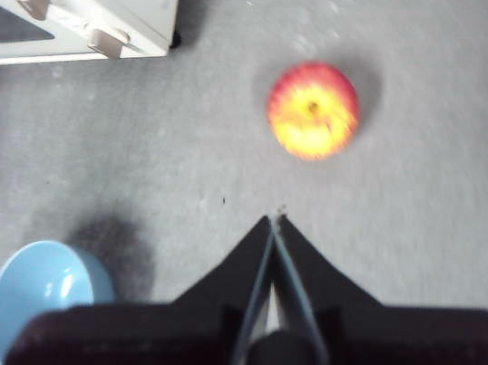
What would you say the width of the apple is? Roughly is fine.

71 mm

